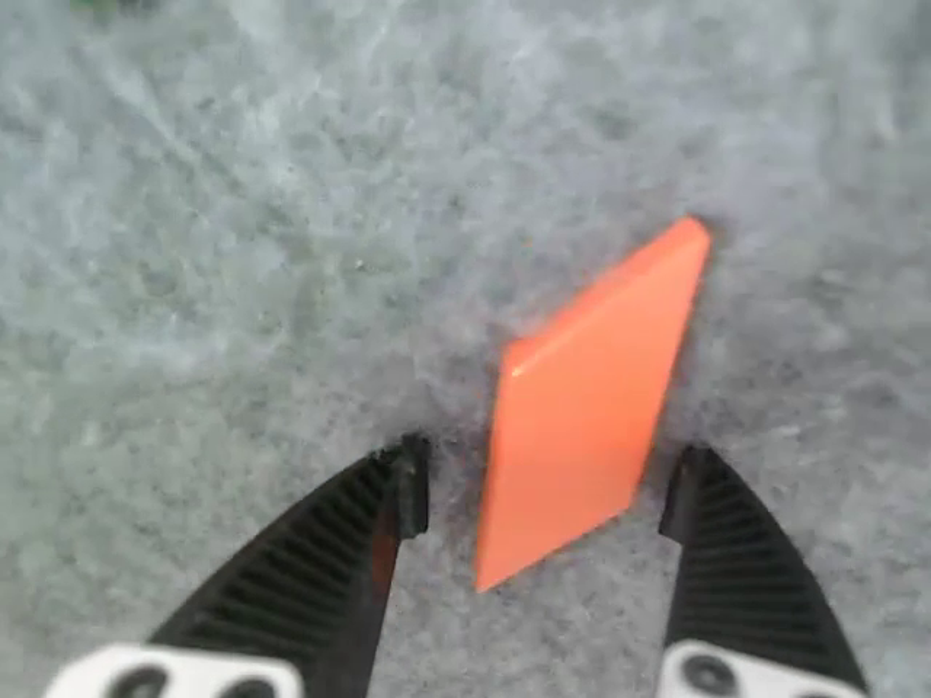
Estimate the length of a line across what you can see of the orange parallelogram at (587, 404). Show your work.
Actual size ≈ 2.8 cm
Opposite edges: (499, 378), (656, 425)
Size in the image = sqrt((656 - 499)^2 + (425 - 378)^2) = 164 px
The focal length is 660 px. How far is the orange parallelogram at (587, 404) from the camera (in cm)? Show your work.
Distance from the camera = focal length * actual size / size in the image = 660 * 2.8 / 164 = 11.3 cm
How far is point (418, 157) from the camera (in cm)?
9.8
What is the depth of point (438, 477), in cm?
12.4
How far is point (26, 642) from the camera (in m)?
0.149
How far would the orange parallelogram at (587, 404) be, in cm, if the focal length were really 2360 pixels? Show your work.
Distance from the camera = focal length * actual size / size in the image = 2360 * 2.8 / 164 = 40.3 cm
